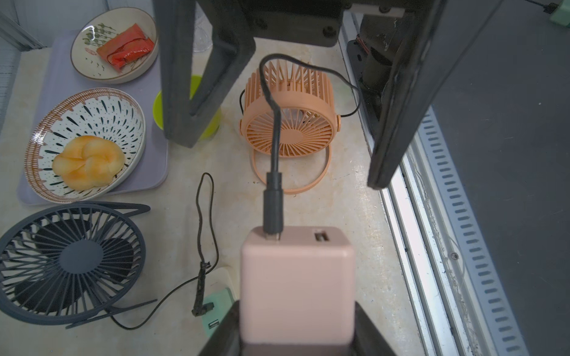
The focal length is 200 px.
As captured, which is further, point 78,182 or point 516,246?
point 78,182

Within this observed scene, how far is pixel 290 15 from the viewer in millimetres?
109

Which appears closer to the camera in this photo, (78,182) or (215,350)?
(215,350)

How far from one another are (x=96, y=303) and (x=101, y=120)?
30.6cm

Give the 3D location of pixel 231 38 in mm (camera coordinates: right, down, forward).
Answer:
(-29, -71, 116)

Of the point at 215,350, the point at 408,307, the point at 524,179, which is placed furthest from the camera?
the point at 524,179

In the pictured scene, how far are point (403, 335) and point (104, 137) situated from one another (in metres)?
0.573

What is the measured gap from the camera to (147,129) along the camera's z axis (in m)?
0.385

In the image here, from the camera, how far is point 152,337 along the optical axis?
0.284 meters

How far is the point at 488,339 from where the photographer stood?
9.94 inches

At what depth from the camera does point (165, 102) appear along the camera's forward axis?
86mm

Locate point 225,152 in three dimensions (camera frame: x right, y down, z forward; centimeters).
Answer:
(-10.5, -4.1, 36.5)

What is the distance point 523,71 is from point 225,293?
614mm

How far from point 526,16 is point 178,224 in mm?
759

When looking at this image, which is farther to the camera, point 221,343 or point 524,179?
point 524,179

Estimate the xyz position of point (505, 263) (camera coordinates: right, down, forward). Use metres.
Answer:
(0.314, 0.114, 0.281)

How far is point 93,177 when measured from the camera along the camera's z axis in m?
0.327

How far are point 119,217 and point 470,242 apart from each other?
497 millimetres

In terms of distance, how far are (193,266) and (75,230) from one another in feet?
0.472

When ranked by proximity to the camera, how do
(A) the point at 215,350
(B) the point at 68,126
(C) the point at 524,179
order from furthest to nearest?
(B) the point at 68,126
(C) the point at 524,179
(A) the point at 215,350

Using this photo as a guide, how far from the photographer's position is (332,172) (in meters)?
0.342

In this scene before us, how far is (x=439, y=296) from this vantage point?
0.273 metres

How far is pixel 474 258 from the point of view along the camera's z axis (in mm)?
284
